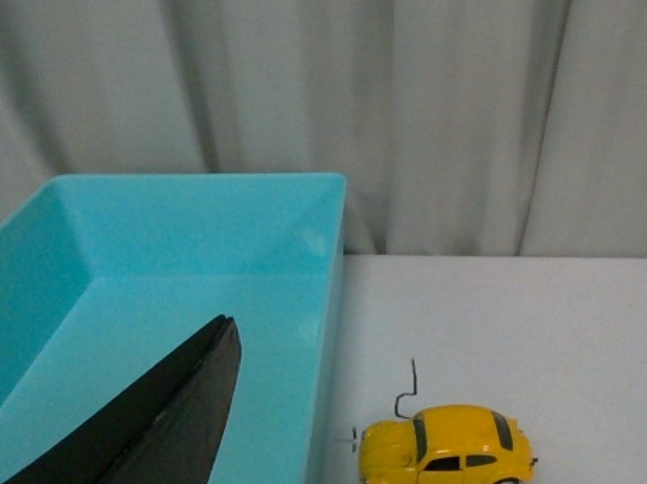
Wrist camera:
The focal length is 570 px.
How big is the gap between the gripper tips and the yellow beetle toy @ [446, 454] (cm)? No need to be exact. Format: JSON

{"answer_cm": 25}

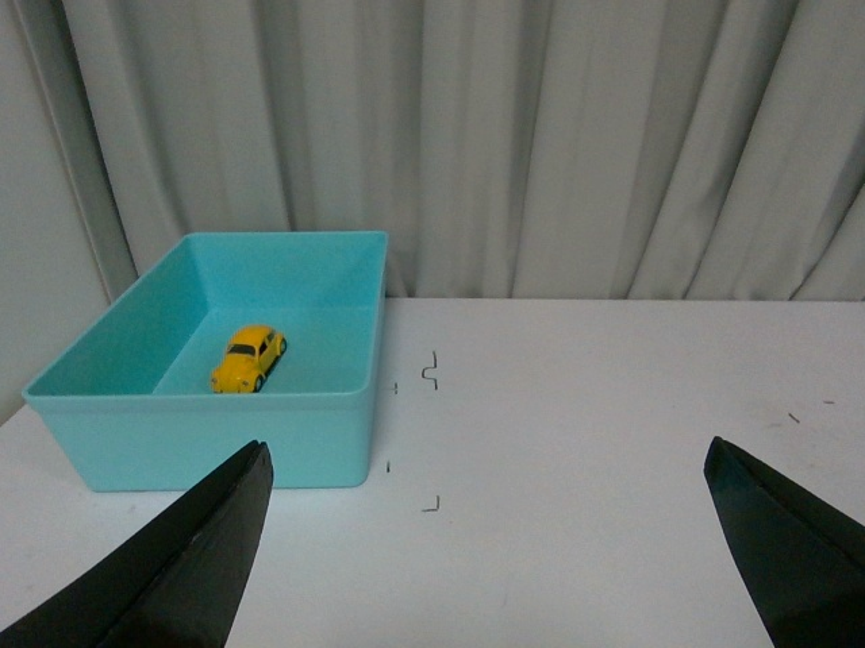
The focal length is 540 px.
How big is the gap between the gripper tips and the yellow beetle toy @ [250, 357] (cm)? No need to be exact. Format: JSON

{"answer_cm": 44}

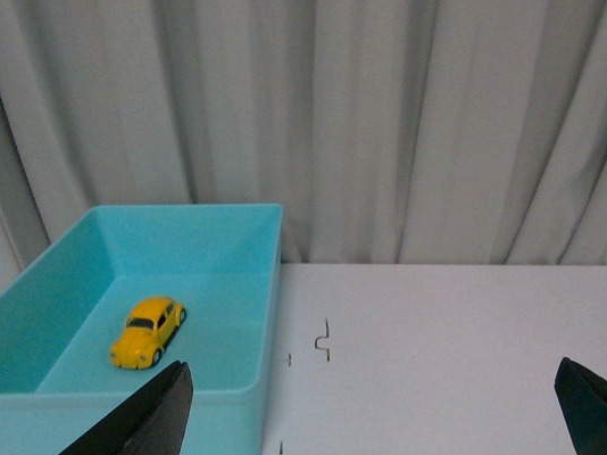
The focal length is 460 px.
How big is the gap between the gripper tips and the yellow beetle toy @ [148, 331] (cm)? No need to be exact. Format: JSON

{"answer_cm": 39}

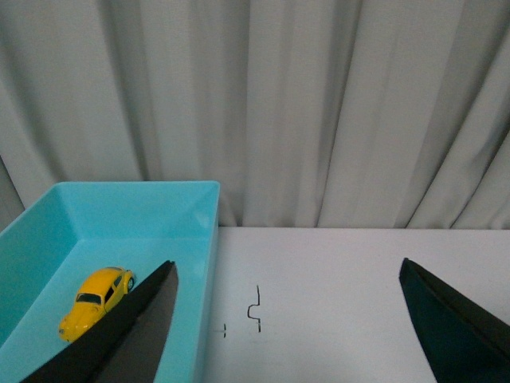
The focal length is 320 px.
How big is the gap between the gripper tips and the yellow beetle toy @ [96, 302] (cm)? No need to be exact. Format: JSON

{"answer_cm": 33}

